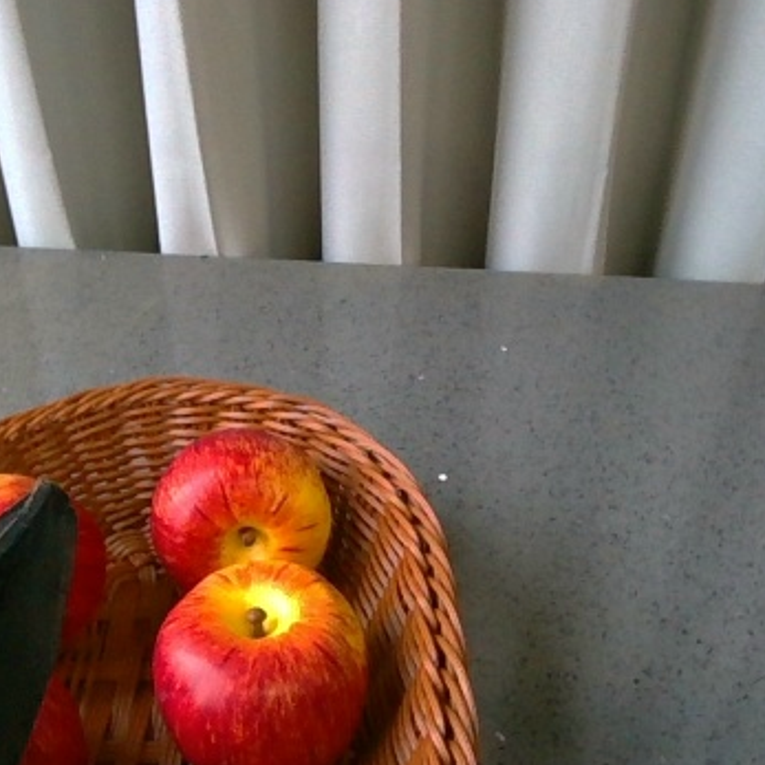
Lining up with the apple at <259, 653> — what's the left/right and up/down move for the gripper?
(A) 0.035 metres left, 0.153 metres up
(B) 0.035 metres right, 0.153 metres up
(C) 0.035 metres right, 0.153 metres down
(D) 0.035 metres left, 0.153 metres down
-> D
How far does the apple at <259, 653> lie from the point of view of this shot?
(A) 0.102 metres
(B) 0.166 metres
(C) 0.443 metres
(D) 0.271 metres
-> D
